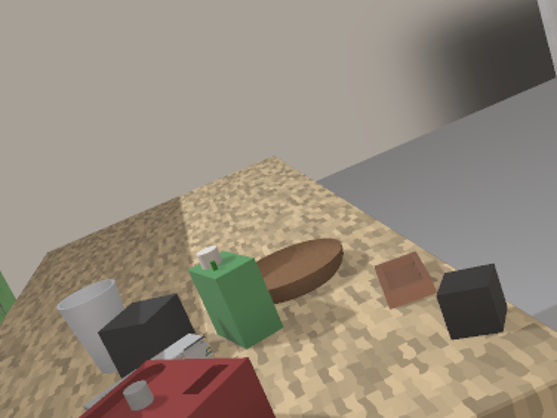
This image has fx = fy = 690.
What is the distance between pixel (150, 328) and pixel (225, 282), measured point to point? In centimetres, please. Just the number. 8.7
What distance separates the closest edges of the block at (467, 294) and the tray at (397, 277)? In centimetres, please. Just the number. 5.8
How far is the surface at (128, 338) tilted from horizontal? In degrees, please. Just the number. 90
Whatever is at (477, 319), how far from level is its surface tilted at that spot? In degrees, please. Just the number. 90
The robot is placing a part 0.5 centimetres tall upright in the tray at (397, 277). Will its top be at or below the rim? yes
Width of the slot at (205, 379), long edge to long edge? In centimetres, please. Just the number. 1.7
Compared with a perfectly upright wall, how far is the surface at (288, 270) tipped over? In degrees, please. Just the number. 89
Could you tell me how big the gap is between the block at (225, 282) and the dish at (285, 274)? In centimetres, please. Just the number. 0.7
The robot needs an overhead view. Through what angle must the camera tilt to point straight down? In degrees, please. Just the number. 77
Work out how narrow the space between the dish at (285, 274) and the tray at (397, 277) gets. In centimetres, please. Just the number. 5.7
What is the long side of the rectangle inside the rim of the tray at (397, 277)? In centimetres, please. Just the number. 6.8
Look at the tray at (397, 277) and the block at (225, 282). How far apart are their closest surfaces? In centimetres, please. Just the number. 10.3
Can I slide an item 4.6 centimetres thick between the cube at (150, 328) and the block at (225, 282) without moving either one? no
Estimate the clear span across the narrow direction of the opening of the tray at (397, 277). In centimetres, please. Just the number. 3.1
